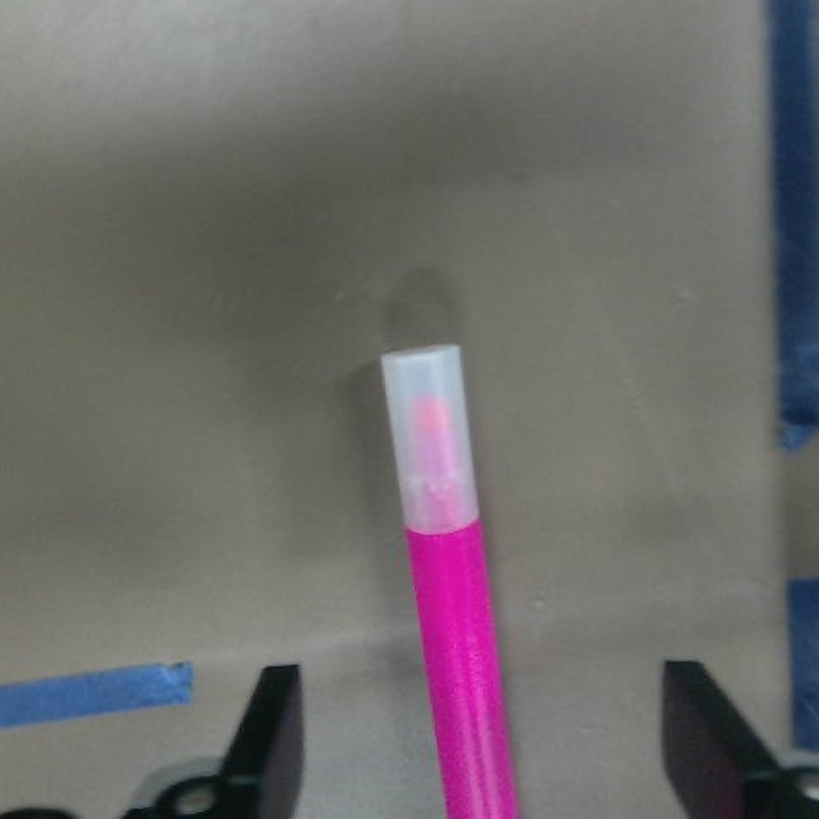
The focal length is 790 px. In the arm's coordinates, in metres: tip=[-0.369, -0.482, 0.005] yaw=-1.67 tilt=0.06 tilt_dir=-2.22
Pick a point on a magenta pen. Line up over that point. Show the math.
Magenta pen: pixel (425, 400)
Spot straight below the gripper: (477, 688)
Gap right in the image: about -0.010 m
Gap up in the image: about 0.060 m
Image right, in the arm's axes = (cos(yaw), sin(yaw)) = (cos(-1.67), sin(-1.67)) = (-0.099, -0.995)
Image up, in the arm's axes = (-sin(yaw), cos(yaw)) = (0.995, -0.099)
Move = gap right * image right + gap up * image up = -0.010 * (-0.099, -0.995) + 0.060 * (0.995, -0.099) = (0.061, 0.004) m
Target = tip + move = (-0.369, -0.482) + (0.061, 0.004) = (-0.308, -0.478) m
Distance to move = sqrt(0.061^2 + 0.004^2) = 0.061 m
Already lined up (within 0.02 m)? 0.061 >= 0.02, so no
